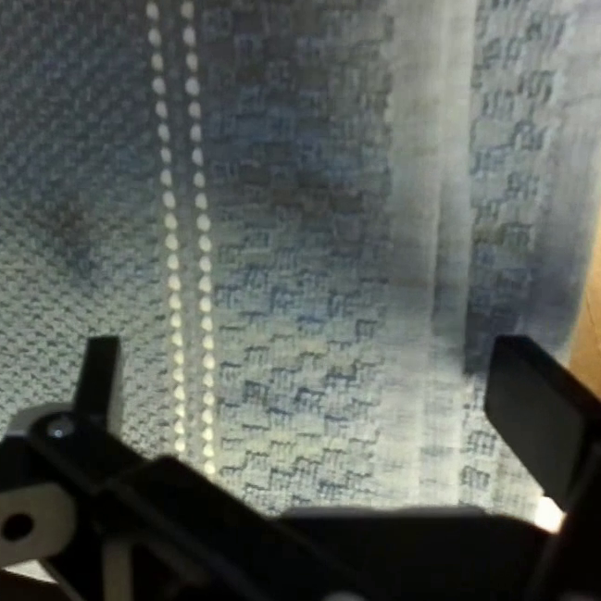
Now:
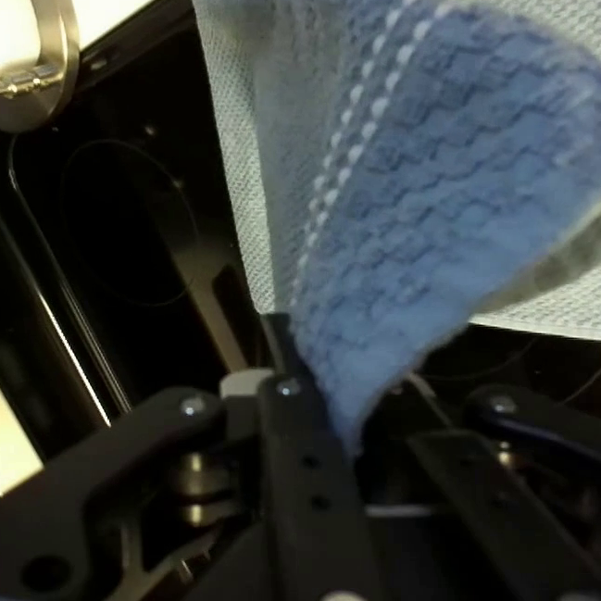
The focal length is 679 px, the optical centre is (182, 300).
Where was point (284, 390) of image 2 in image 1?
on the gripper
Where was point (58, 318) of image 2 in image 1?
out of view
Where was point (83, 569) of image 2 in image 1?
on the gripper
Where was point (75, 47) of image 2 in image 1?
out of view
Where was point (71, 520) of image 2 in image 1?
on the gripper
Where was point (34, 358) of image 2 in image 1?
out of view
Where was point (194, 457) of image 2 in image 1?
on the gripper
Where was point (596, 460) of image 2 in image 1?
on the gripper
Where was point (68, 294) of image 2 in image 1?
out of view
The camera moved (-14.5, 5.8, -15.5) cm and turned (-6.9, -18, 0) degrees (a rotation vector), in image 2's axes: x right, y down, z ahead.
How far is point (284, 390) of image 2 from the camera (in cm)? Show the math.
Match in image 1: it moves with the camera, so can't triangulate
Depth ≈ 12.7 cm
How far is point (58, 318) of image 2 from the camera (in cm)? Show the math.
Match in image 1: out of view, so can't triangulate
Depth ≈ 66.0 cm
